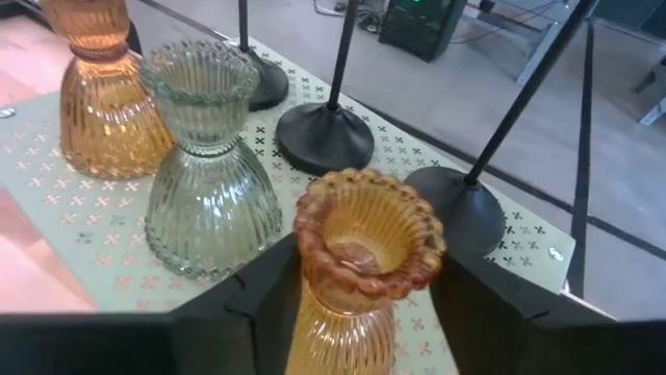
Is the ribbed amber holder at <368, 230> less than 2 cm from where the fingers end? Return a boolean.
true

